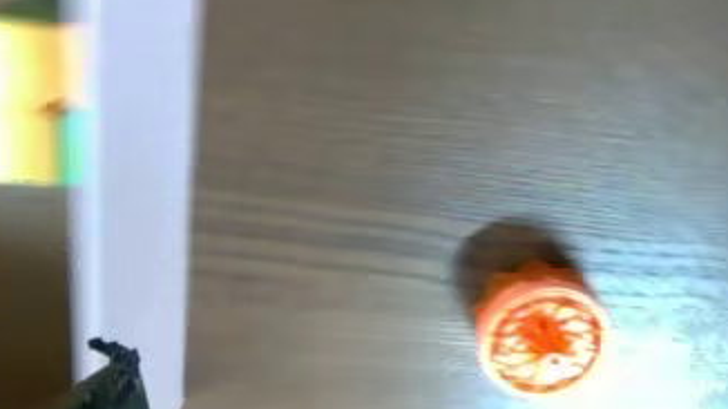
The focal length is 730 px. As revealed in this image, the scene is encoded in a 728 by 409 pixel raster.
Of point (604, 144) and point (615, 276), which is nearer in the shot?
point (604, 144)

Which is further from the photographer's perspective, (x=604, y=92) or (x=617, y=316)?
(x=617, y=316)

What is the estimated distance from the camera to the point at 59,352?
30.8 centimetres

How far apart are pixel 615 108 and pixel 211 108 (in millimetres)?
152

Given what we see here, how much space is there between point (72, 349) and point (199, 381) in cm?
5.1

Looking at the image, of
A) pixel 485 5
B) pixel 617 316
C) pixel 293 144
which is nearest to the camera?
pixel 485 5

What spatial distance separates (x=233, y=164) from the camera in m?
0.28

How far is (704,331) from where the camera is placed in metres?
0.30

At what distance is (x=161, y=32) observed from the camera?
224 mm

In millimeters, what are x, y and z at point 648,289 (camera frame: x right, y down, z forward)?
(119, 35, 297)

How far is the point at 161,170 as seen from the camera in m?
0.25

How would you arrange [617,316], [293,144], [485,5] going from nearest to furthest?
[485,5]
[293,144]
[617,316]

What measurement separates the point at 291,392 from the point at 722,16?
0.751ft

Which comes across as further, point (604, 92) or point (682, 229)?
point (682, 229)

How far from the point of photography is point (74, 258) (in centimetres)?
29.3

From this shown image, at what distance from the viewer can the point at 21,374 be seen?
31.3 cm

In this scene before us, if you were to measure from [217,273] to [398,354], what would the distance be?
0.08 meters

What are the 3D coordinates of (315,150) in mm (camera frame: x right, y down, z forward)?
(-17, -21, 276)

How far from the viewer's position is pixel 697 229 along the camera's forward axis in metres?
0.29

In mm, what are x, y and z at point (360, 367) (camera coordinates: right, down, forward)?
(0, 67, 312)

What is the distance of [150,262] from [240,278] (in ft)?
0.17

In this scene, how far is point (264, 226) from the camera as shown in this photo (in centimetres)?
28.9

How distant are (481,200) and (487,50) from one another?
0.194 ft
